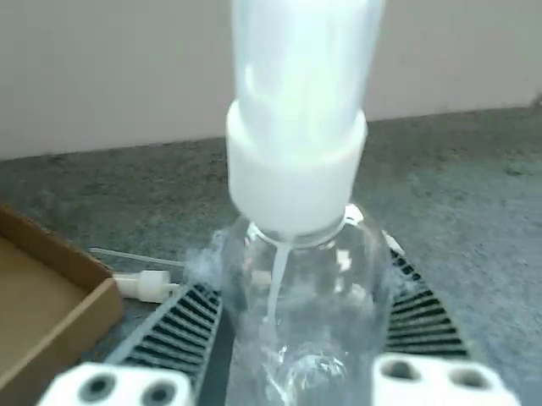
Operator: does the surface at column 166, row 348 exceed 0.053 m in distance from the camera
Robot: Yes.
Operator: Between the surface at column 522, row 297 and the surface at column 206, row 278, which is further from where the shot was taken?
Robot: The surface at column 522, row 297.
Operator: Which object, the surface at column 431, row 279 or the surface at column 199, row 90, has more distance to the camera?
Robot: The surface at column 199, row 90.
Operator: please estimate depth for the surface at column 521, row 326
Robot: 0.286 m.
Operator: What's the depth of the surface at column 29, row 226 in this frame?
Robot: 0.273 m.
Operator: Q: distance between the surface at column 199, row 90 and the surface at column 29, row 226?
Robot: 0.204 m.
